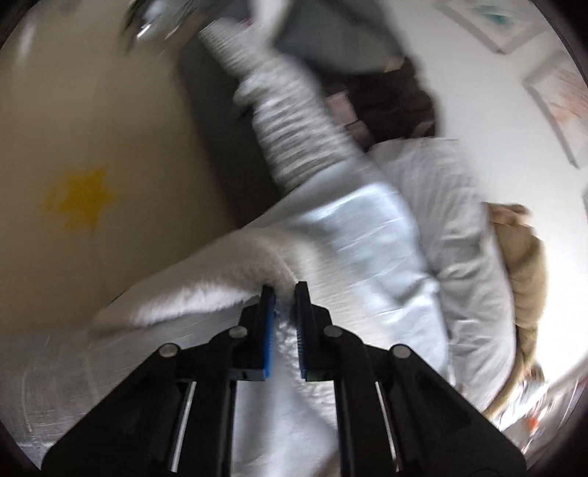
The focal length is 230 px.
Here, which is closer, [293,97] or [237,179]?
[293,97]

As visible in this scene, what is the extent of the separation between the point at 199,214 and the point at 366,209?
42.6 cm

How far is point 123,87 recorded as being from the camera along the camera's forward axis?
0.52m

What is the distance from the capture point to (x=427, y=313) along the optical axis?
345 millimetres

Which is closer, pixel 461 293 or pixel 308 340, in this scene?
pixel 308 340

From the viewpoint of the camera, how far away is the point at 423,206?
0.44m

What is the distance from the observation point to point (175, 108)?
2.191ft

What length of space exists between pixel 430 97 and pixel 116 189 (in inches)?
44.10

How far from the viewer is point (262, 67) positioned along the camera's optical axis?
0.45m

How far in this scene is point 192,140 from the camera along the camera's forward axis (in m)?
0.67

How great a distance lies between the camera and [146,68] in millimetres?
631

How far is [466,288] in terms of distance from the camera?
1.245 ft

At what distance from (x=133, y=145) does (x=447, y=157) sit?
0.84 metres

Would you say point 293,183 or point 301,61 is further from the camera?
point 301,61

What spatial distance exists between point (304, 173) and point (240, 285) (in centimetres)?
31.1

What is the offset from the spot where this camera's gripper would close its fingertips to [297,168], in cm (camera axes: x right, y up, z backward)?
(2.4, 15.2, -27.2)

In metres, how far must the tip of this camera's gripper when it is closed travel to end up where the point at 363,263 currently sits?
0.24

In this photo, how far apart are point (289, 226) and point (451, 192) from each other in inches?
15.20

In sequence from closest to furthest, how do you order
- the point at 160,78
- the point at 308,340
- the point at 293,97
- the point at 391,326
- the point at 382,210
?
the point at 308,340 → the point at 391,326 → the point at 382,210 → the point at 293,97 → the point at 160,78

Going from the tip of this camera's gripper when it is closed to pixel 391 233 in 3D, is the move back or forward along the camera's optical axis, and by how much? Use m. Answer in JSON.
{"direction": "forward", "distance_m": 0.244}

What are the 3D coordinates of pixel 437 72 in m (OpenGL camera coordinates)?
(0.750, 0.791, -0.706)

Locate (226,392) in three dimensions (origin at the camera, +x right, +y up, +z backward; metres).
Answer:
(-0.015, -0.042, -0.047)

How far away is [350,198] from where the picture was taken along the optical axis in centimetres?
36.5

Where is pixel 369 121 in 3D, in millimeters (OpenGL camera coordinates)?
(243, 318, -561)

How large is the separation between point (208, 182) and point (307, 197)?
1.292ft

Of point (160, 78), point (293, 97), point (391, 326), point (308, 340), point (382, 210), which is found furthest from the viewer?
point (160, 78)

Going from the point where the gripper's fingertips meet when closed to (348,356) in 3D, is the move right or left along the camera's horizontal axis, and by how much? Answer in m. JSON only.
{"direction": "right", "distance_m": 0.020}
